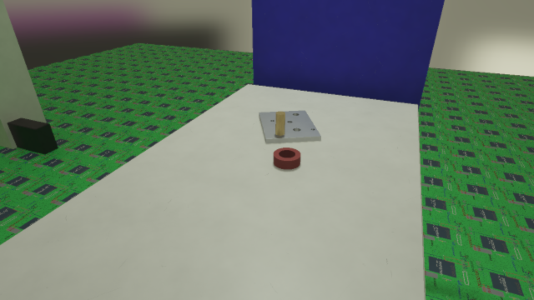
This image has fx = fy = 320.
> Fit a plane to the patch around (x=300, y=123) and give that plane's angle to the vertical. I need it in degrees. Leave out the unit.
90
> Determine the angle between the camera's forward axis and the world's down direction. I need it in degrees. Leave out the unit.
62
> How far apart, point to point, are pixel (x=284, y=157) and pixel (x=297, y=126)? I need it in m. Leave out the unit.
0.167
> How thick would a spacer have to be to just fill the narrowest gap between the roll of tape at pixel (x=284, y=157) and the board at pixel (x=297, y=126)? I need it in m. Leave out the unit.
0.058
